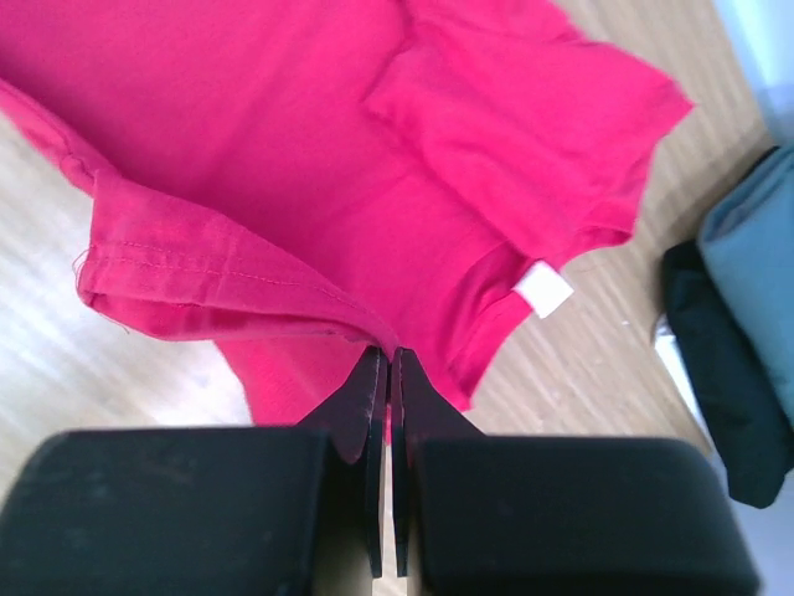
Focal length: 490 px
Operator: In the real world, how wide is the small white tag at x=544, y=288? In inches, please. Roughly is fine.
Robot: about 1 in
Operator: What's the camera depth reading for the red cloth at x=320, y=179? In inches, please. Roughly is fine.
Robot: about 11 in
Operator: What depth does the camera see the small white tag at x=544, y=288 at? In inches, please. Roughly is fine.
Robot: about 12 in
